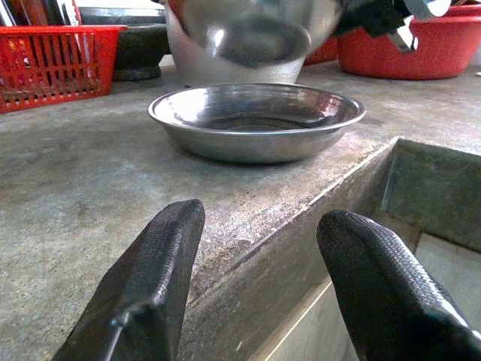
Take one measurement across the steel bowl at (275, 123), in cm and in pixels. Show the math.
True size ≈ 12.3 cm
Edge pixels: (161, 123), (352, 123)
Size in the image = 352 − 161 = 191 px
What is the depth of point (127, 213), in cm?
15.7
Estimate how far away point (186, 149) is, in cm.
22.7
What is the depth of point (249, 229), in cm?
14.6
